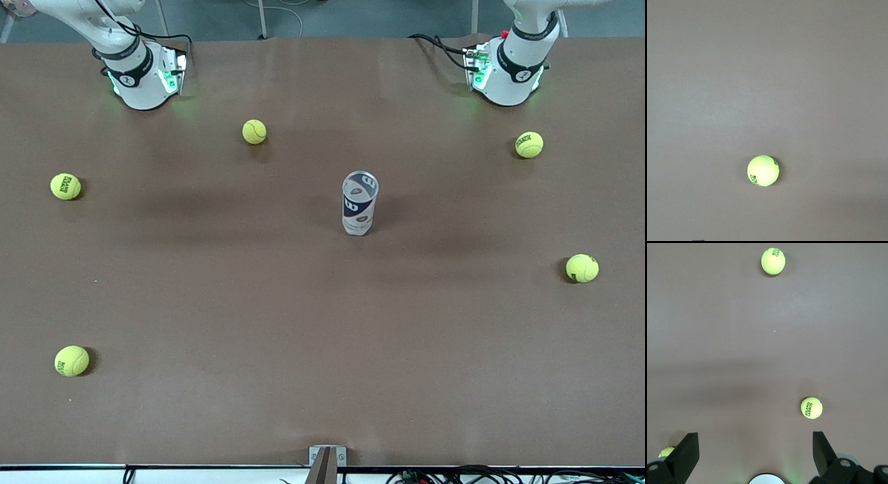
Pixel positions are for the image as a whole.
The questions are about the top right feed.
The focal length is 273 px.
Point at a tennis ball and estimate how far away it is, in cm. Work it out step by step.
Location: (763, 170)
Opposite edges: (747, 171), (780, 171)
Span in pixels = 780 - 747 = 33 px
Actual span: about 7.1 cm
Distance from the camera = focal length * actual span / span in pixels = 273 * 7.1 / 33 = 58.7 cm
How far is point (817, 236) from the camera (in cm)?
64.5
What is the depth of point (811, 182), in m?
0.64
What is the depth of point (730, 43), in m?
0.62
